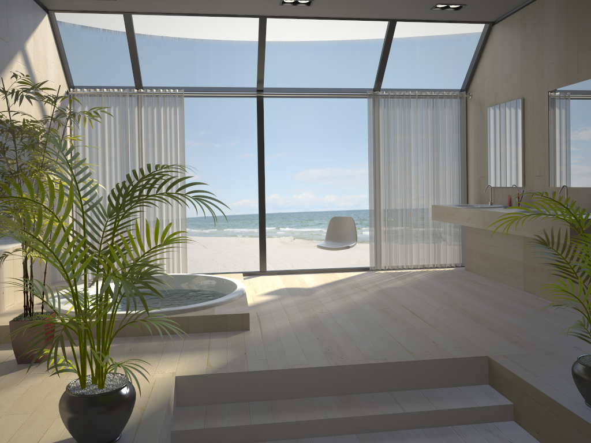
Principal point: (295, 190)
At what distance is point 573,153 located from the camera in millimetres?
4286

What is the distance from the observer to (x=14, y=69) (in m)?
4.10

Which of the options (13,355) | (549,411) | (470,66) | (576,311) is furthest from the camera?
(470,66)

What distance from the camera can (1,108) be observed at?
3.86m

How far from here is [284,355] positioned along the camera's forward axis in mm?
3128

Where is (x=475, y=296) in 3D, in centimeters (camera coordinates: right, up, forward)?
(164, -96, 464)

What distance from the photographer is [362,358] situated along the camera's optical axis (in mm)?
3055

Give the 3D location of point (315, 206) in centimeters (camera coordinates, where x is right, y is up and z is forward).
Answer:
(63, -49, 1623)

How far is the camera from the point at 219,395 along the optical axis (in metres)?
2.85

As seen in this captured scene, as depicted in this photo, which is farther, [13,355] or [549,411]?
[13,355]

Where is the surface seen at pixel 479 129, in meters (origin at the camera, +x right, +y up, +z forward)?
(2.11, 0.70, 5.86)

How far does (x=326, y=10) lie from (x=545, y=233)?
10.8ft

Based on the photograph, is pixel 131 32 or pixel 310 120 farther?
pixel 310 120

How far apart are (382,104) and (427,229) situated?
5.10 ft

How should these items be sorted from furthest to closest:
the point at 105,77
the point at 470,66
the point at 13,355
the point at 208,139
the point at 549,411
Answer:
the point at 208,139
the point at 105,77
the point at 470,66
the point at 13,355
the point at 549,411

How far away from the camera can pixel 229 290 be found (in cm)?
474

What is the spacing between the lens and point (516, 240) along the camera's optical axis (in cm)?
491

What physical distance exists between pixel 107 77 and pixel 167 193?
13.8 m

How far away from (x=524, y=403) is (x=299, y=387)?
1.20 meters

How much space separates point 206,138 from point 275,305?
11982 millimetres

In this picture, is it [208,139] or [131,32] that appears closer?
[131,32]

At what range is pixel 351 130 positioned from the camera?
53.0 feet

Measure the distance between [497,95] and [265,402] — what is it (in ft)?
13.6
